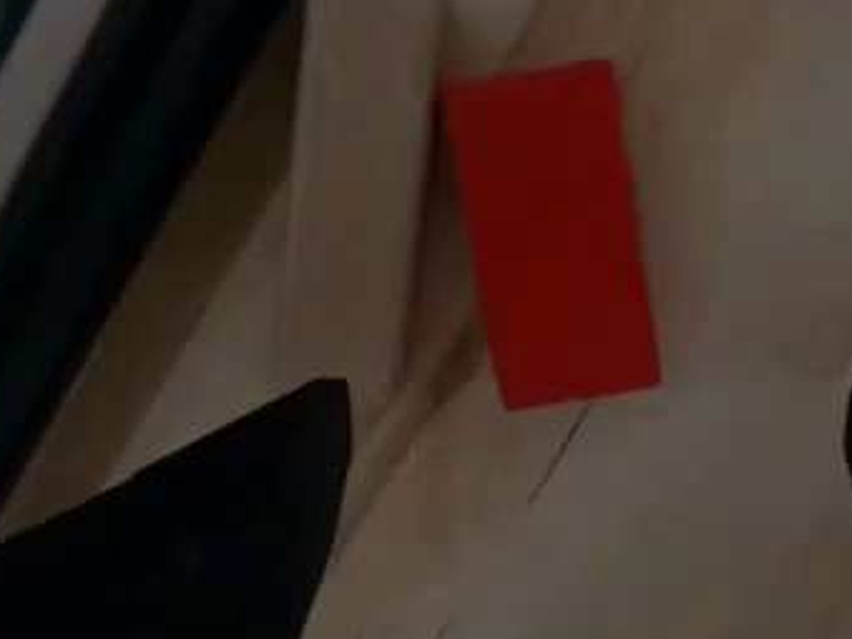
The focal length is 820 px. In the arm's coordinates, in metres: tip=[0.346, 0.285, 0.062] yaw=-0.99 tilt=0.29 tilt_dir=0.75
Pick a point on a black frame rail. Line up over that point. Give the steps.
Black frame rail: at (204, 44)
Going straight down, the gripper lands at: (600, 370)
Gap right in the image ≈ -0.069 m
Gap up in the image ≈ 0.060 m
Image right, in the arm's axes = (cos(yaw), sin(yaw)) = (cos(-0.99), sin(-0.99)) = (0.549, -0.836)
Image up, in the arm's axes = (-sin(yaw), cos(yaw)) = (0.836, 0.549)
Move = gap right · image right + gap up · image up = -0.069 · (0.549, -0.836) + 0.060 · (0.836, 0.549) = (0.012, 0.091) m
Target = tip + move = (0.346, 0.285) + (0.012, 0.091) = (0.358, 0.376) m
Length of the move = √(0.012² + 0.091²) = 0.092 m
Lined up before moving (within 0.02 m)? 0.092 ≥ 0.02, so no
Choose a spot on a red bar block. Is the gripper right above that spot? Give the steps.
Red bar block: at (554, 235)
Going straight down, the gripper lands at: (600, 370)
Gap right in the image ≈ -0.008 m
Gap up in the image ≈ 0.026 m
Image right, in the arm's axes = (cos(yaw), sin(yaw)) = (cos(-0.99), sin(-0.99)) = (0.549, -0.836)
Image up, in the arm's axes = (-sin(yaw), cos(yaw)) = (0.836, 0.549)
Move = gap right · image right + gap up · image up = -0.008 · (0.549, -0.836) + 0.026 · (0.836, 0.549) = (0.017, 0.021) m
Target = tip + move = (0.346, 0.285) + (0.017, 0.021) = (0.363, 0.306) m
Length of the move = √(0.017² + 0.021²) = 0.027 m
Lined up (within 0.02 m)? 0.027 ≥ 0.02, so no
